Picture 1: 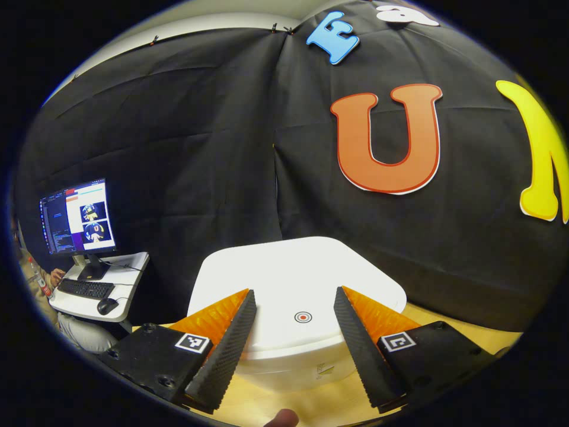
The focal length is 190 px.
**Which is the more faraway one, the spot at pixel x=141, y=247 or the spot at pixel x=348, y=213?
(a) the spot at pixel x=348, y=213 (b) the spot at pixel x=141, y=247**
b

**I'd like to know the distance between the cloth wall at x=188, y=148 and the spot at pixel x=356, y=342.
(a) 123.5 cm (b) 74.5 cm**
b

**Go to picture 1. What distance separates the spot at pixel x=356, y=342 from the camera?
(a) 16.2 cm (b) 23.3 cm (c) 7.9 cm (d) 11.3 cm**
c

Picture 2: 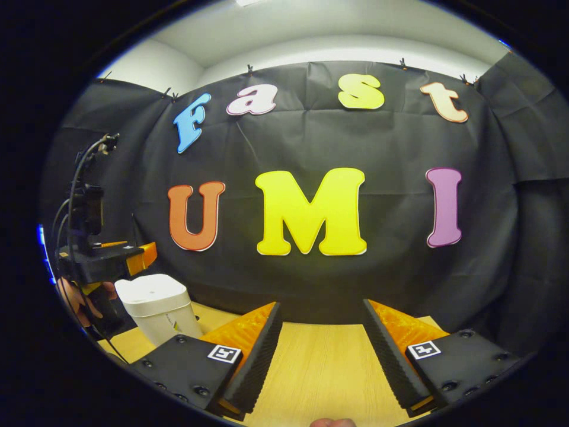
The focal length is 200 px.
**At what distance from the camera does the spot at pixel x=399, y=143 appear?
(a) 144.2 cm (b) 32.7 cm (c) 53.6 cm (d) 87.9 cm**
c

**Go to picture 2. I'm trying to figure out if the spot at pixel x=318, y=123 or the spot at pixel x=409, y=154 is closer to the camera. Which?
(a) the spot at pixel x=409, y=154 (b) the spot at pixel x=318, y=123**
a

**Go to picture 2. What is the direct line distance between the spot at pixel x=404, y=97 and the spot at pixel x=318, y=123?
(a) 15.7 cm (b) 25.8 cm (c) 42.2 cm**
c

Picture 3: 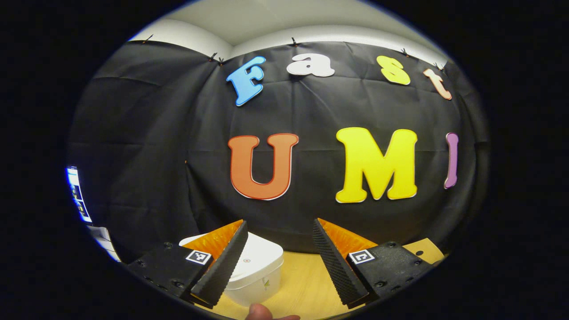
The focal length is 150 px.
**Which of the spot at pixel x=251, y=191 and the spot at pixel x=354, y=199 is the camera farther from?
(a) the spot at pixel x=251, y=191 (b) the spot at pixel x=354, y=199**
a

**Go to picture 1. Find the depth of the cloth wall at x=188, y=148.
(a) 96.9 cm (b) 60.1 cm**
b

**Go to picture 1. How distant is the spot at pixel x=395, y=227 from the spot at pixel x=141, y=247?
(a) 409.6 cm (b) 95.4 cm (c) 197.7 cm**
b

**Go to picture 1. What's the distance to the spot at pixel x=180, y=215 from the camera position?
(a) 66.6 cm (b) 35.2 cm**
a

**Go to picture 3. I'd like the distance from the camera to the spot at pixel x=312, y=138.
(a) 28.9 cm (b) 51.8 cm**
b

